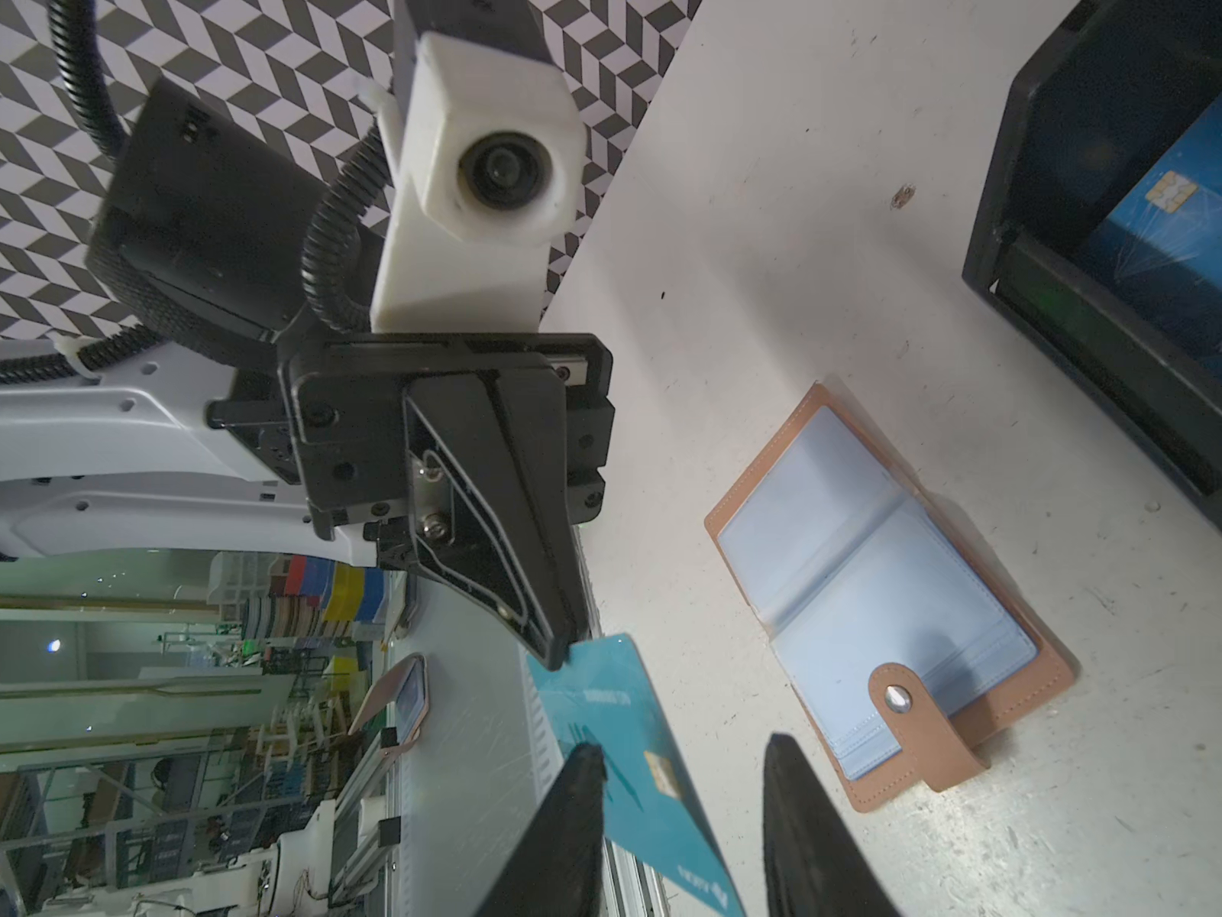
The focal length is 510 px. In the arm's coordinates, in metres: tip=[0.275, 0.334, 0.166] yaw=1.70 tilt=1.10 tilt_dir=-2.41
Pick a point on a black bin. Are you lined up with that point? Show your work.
Black bin: pixel (1117, 411)
Spot straight below the gripper: (953, 733)
Offset right in the image ≈ 0.069 m
Offset up in the image ≈ 0.084 m
Image right, in the arm's axes = (cos(yaw), sin(yaw)) = (cos(1.70), sin(1.70)) = (-0.129, 0.992)
Image up, in the arm's axes = (-sin(yaw), cos(yaw)) = (-0.992, -0.129)
Move = offset right × image right + offset up × image up = 0.069 × (-0.129, 0.992) + 0.084 × (-0.992, -0.129) = (-0.092, 0.058) m
Goal = tip + move = (0.275, 0.334) + (-0.092, 0.058) = (0.183, 0.392) m
Length of the move = √((-0.092)² + 0.058²) = 0.109 m
Lined up (within 0.02 m)? 0.109 ≥ 0.02, so no
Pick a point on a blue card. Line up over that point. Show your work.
Blue card: pixel (1221, 263)
Spot straight below the gripper: (953, 733)
Offset right in the image ≈ 0.100 m
Offset up in the image ≈ 0.122 m
Image right, in the arm's axes = (cos(yaw), sin(yaw)) = (cos(1.70), sin(1.70)) = (-0.129, 0.992)
Image up, in the arm's axes = (-sin(yaw), cos(yaw)) = (-0.992, -0.129)
Move = offset right × image right + offset up × image up = 0.100 × (-0.129, 0.992) + 0.122 × (-0.992, -0.129) = (-0.134, 0.083) m
Goal = tip + move = (0.275, 0.334) + (-0.134, 0.083) = (0.141, 0.417) m
Length of the move = √((-0.134)² + 0.083²) = 0.158 m
Lined up already (within 0.02 m)? 0.158 ≥ 0.02, so no
